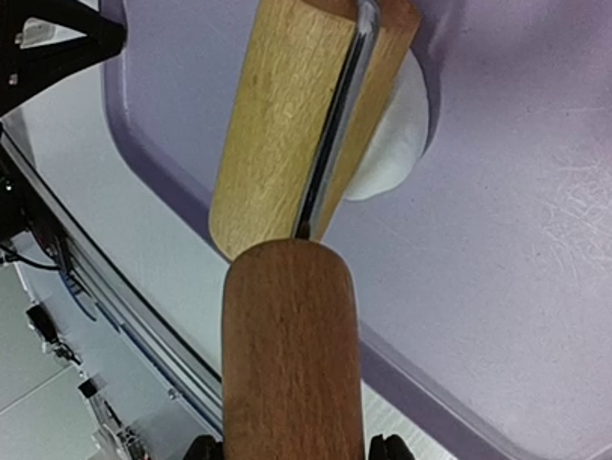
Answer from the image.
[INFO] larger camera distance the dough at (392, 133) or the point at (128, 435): the point at (128, 435)
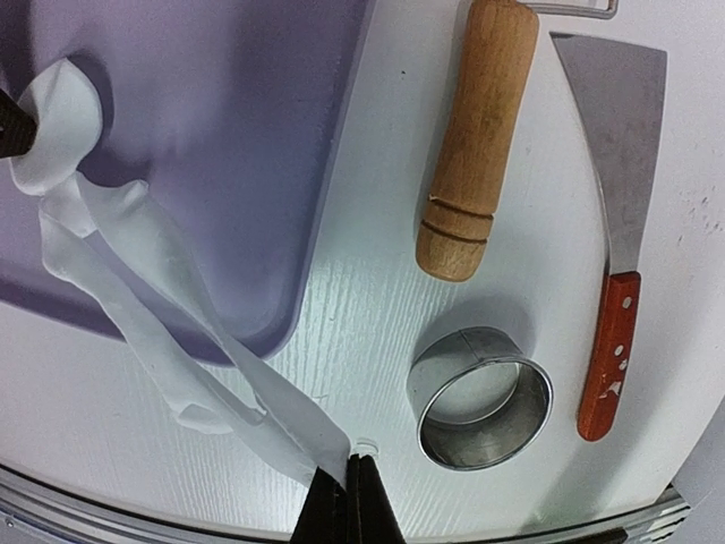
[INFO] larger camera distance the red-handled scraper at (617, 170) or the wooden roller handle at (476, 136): the red-handled scraper
